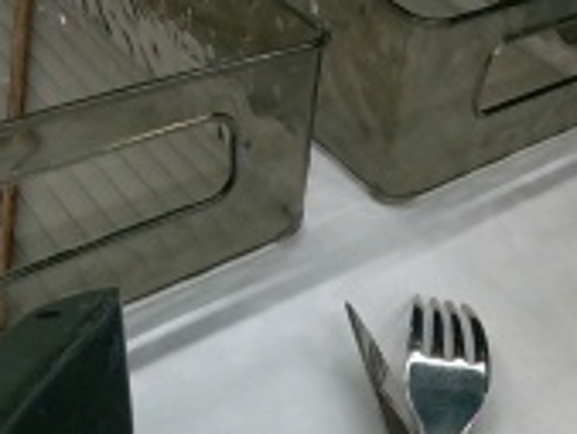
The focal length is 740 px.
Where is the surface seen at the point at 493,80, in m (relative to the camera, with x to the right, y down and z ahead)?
(0.100, -0.066, 0.361)

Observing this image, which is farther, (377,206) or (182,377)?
(377,206)

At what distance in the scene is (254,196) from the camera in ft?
0.793

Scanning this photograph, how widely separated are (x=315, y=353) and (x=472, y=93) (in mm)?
113

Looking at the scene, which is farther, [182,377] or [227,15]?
[227,15]

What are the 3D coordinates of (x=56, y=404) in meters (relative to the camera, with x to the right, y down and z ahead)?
(-0.024, 0.019, 0.077)

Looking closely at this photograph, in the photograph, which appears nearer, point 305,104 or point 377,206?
point 305,104

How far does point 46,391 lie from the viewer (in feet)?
0.246

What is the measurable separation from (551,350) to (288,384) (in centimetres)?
8.9

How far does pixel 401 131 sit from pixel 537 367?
94mm

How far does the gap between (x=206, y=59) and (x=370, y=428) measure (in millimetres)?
156

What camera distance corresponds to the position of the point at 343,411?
0.702 ft

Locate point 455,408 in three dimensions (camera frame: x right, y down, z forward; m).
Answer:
(0.047, 0.054, 0.201)

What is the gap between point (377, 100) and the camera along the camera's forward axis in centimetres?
26.7

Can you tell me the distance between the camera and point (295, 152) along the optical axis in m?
0.242

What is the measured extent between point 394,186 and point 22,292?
13.8cm

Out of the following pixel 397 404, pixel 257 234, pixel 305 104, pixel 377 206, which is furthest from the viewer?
pixel 377 206

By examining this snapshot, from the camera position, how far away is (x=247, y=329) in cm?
23.6

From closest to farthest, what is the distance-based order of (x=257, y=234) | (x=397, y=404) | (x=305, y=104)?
(x=397, y=404)
(x=305, y=104)
(x=257, y=234)

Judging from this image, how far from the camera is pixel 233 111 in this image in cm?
21.6

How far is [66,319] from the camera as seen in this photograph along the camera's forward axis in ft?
0.295

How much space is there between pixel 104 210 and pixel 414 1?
24.0cm

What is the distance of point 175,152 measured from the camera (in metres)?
0.296
